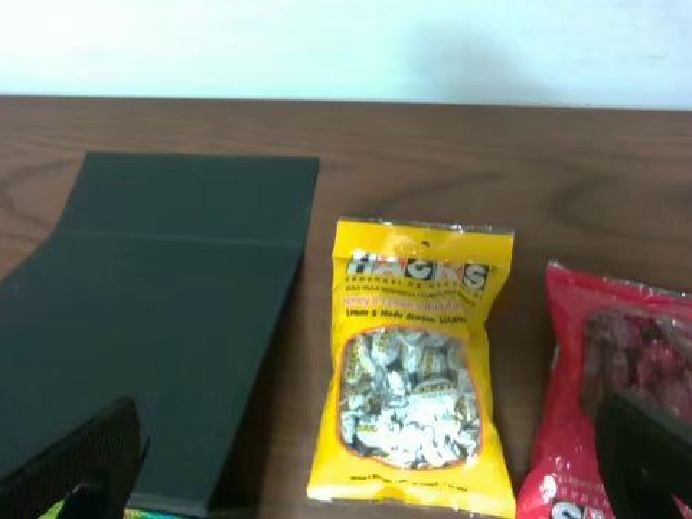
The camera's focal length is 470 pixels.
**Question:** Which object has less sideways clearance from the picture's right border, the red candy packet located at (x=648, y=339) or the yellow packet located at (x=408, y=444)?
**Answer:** the red candy packet

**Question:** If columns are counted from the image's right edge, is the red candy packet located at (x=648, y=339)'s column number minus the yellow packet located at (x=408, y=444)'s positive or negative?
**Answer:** negative

